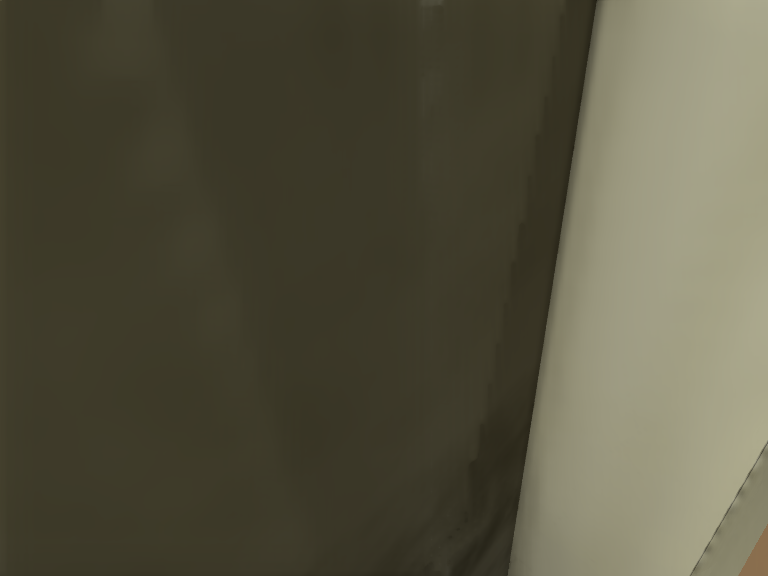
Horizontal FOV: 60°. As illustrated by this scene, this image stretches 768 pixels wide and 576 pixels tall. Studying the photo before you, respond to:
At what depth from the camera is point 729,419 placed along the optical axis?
1.400ft

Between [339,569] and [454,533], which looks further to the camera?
[454,533]

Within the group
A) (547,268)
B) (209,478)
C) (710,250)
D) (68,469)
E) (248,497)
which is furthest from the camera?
(547,268)

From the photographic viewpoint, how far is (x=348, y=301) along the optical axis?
0.29 m

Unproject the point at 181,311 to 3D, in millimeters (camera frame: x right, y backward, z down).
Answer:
(-66, -216, 8)

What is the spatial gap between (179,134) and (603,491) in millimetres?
499

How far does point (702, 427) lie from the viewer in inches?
17.58

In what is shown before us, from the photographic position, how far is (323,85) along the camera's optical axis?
0.22 meters

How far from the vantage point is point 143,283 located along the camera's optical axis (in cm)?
20.0

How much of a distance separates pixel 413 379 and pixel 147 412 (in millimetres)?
173

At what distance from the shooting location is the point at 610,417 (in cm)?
50.6

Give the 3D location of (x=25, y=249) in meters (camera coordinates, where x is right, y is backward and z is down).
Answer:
(-0.091, -0.167, -0.010)

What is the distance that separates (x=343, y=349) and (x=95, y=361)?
4.81 inches

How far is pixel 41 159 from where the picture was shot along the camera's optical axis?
16.1 cm

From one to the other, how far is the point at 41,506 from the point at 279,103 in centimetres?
14.7

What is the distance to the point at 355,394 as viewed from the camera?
326 millimetres

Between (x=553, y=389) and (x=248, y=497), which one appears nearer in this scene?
(x=248, y=497)

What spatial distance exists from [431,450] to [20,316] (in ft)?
1.00

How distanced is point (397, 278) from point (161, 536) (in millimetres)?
147

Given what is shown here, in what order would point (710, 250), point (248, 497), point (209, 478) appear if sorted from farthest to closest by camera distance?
point (710, 250) → point (248, 497) → point (209, 478)

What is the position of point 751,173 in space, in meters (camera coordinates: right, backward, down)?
(0.184, -0.332, -0.057)

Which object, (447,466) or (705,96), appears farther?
(447,466)

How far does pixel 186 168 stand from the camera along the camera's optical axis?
193 millimetres
